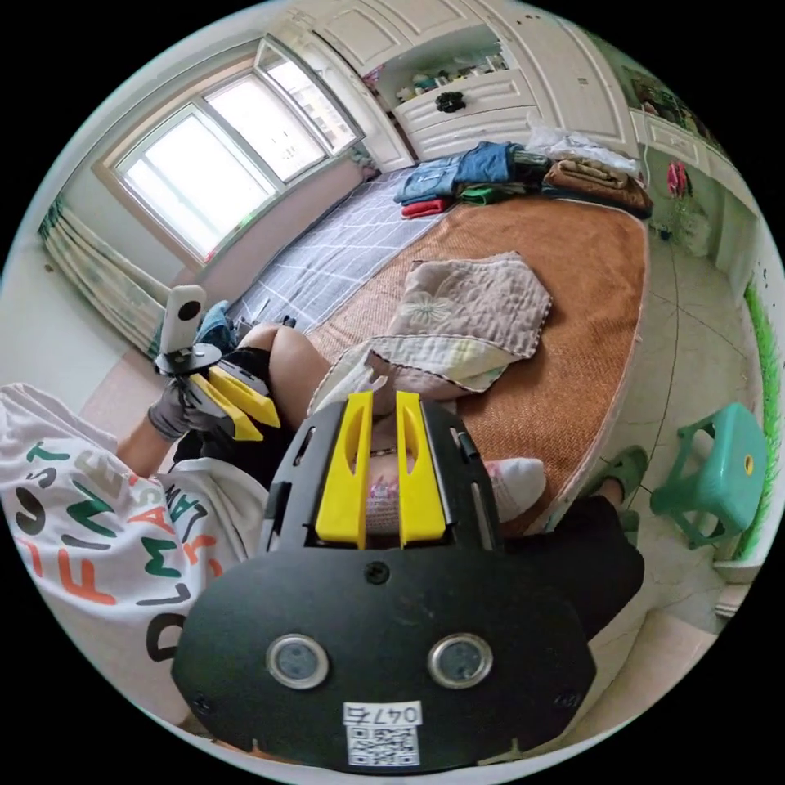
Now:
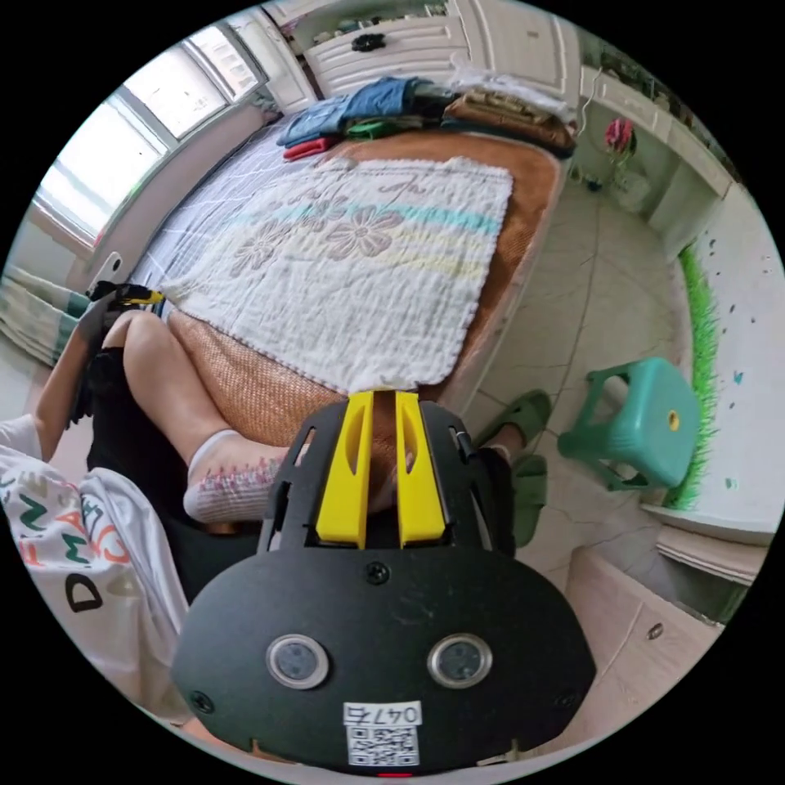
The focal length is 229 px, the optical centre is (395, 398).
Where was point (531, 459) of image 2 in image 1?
[627, 514]
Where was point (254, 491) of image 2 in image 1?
hidden
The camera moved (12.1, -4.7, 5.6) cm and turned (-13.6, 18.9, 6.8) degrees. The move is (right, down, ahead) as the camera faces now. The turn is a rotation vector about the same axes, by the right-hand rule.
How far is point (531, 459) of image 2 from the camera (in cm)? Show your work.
Match in image 1: (627, 514)
Lens distortion: too large to triangulate
Depth ~ 64.2 cm
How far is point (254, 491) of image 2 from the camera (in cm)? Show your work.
Match in image 1: hidden, so can't triangulate
Depth ~ 19.7 cm
